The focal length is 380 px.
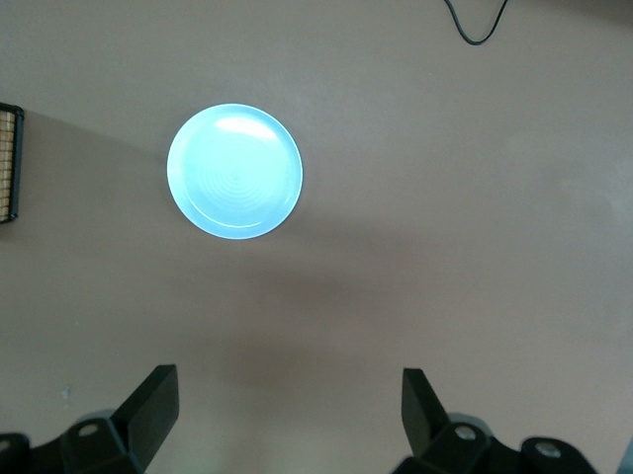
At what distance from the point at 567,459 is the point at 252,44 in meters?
0.545

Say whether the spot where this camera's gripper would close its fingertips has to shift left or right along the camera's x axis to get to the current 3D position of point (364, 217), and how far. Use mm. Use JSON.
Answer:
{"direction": "right", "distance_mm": 78}

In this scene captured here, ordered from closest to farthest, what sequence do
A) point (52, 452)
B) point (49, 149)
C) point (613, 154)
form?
point (52, 452) < point (49, 149) < point (613, 154)

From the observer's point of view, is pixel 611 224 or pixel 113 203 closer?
pixel 113 203

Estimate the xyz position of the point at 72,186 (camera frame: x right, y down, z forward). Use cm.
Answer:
(-35.0, -7.5, 53.9)

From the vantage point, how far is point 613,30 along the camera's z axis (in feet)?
1.735

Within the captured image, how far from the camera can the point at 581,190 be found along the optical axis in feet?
1.890

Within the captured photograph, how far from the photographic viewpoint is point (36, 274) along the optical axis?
0.564 metres

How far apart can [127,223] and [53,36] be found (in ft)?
0.851

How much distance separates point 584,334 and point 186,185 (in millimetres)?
677

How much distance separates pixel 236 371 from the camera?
614mm

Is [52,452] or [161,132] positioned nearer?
[52,452]

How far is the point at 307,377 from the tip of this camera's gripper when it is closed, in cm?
48.8

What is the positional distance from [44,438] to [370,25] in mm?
815

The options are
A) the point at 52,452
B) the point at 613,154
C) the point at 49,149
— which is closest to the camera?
the point at 52,452

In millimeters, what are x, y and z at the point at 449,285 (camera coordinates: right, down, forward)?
(205, 74, 600)

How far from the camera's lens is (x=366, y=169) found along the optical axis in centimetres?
55.4

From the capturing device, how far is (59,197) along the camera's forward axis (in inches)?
21.33

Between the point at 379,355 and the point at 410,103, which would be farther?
the point at 379,355

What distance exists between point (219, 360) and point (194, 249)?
18.6 cm

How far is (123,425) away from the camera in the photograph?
0.113 metres

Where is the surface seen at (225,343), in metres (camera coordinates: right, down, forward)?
(-0.148, 0.165, 0.602)

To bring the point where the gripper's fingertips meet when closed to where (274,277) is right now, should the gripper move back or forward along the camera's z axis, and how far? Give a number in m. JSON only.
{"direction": "forward", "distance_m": 0.420}

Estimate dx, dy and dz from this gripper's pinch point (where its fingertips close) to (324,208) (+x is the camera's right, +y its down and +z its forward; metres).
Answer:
(0.019, -0.103, 0.401)

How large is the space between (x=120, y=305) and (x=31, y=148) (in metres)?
0.253

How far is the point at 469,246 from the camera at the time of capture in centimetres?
58.7

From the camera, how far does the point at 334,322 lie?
1.981 ft
